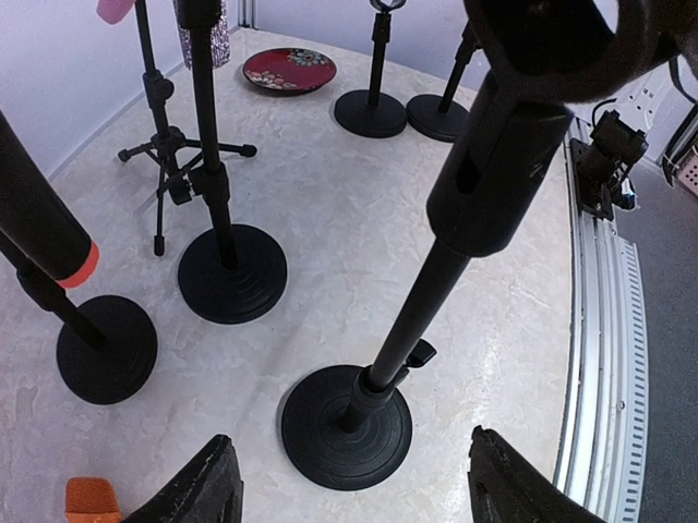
If a marble started at the black round-foot stand at (x=105, y=375) and rolled straight toward the left edge of the photo, would it cross the photo's centre line?
[A] no
[B] yes
Answer: [A]
If a printed copy of the photo were rotated by 180 degrees once, where would the black round-foot stand at (x=105, y=375) be, left or right?
[A] left
[B] right
Answer: [B]
Should someone push the microphone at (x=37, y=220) rightward, as the camera sees it, to bring it within the gripper's reach?
[A] no
[B] yes
Answer: [B]
If I flick the microphone sideways toward whichever left-or-right border of the image is closest, does it go left or right?
[A] left
[B] right
Answer: [A]
